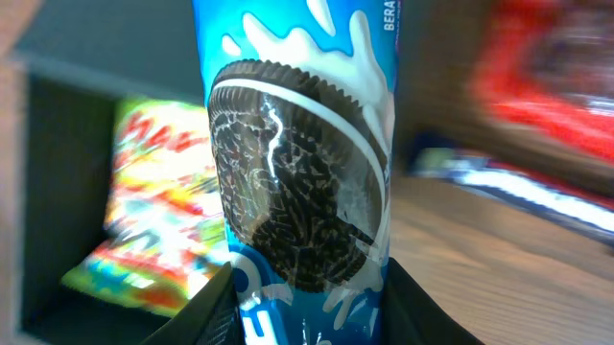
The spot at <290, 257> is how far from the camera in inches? 2.5
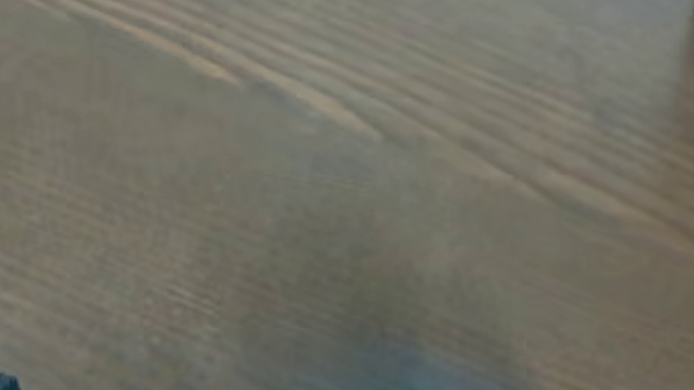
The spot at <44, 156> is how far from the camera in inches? 11.0
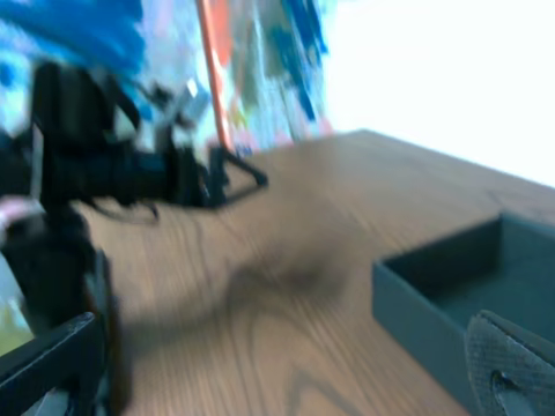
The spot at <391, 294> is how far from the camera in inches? 14.3
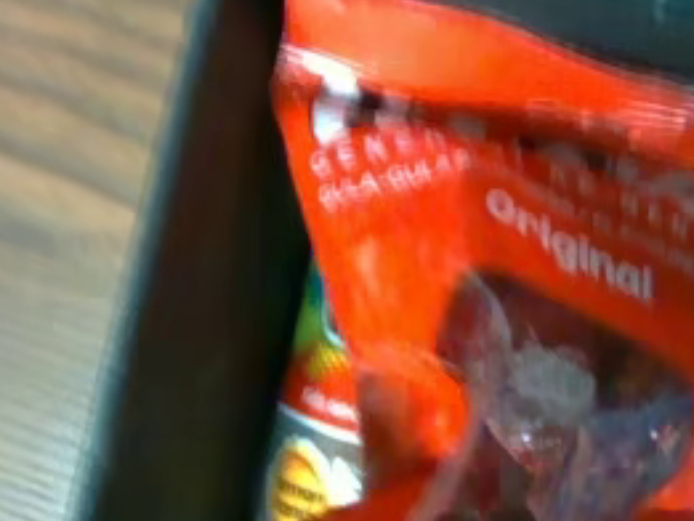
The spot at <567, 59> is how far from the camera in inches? 5.3
